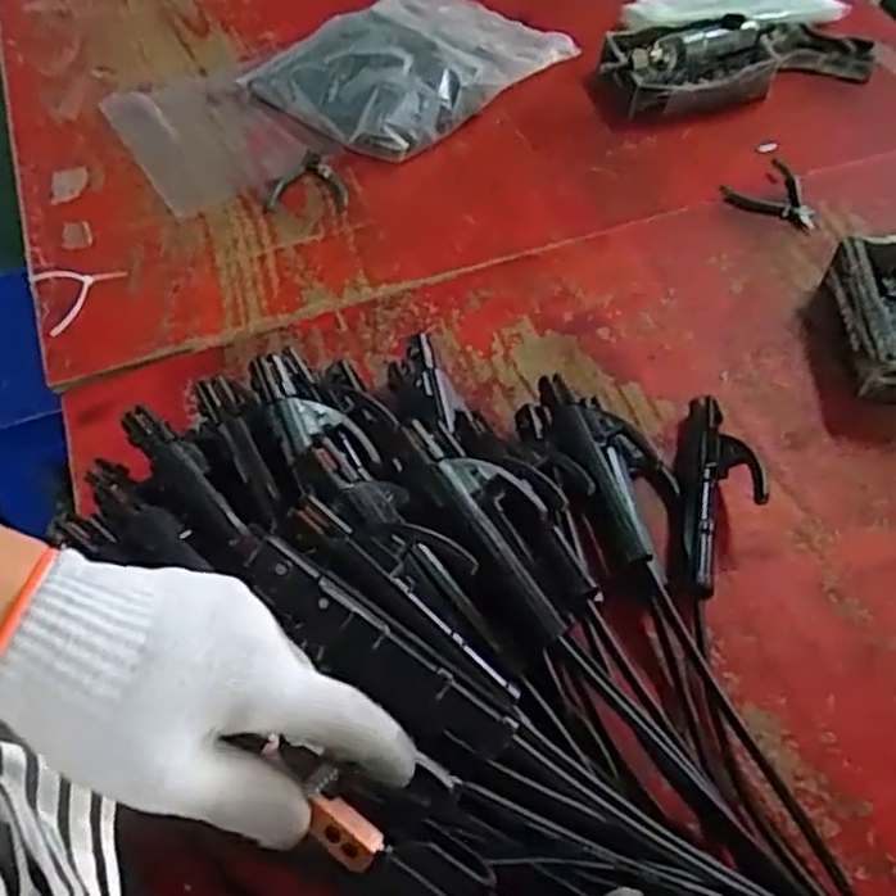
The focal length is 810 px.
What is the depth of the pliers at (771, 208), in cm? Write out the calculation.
Edge pixels: (719, 190), (814, 222)
Real span across the line of sight: about 11.8 cm
Apparent span = sqrt((814 - 719)^2 + (222 - 190)^2) = 100 px
Depth = focal length * real span / apparent span = 810 * 11.8 / 100 = 95.6 cm
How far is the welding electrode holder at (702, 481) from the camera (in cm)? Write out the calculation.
Edge pixels: (709, 395), (704, 600)
Real span across the line of sight: about 18.1 cm
Apparent span = sqrt((709 - 704)^2 + (600 - 395)^2) = 205 px
Depth = focal length * real span / apparent span = 810 * 18.1 / 205 = 71.5 cm
